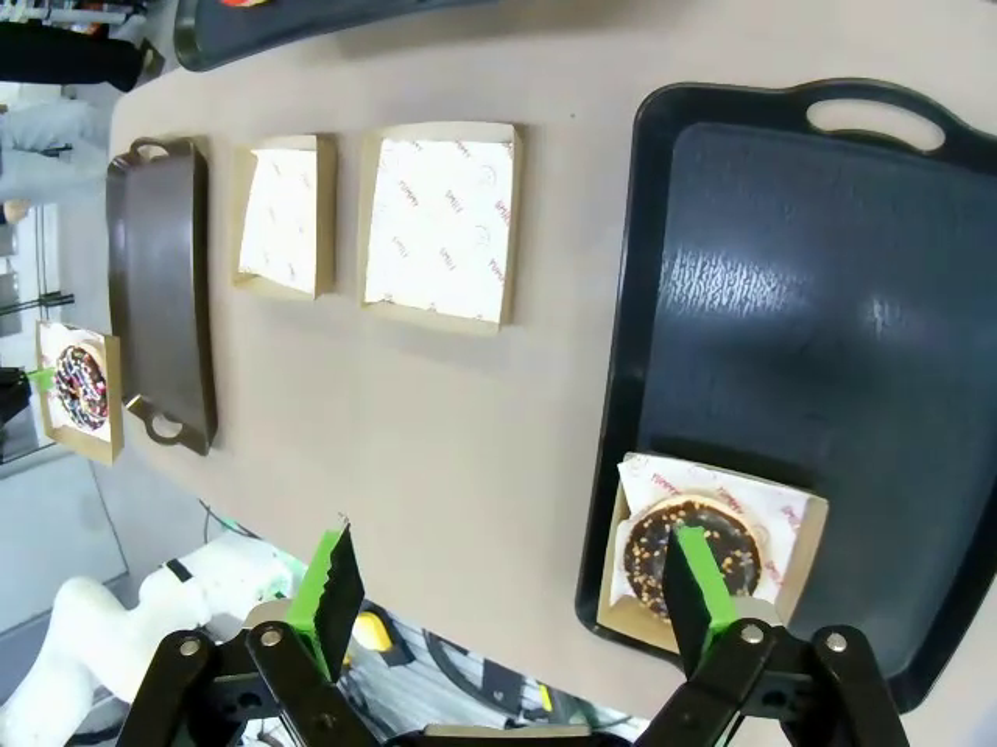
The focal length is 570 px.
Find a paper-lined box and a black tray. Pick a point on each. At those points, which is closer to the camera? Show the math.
Paper-lined box: at (438, 179), depth ~ 40.7 cm
Black tray: at (804, 338), depth ~ 30.4 cm
Compare the depths: 30.4 < 40.7
Closer: black tray
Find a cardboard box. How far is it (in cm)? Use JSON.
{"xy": [313, 284], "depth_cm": 46.6}
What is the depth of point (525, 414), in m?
0.421
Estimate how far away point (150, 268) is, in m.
0.658
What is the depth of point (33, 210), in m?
2.729
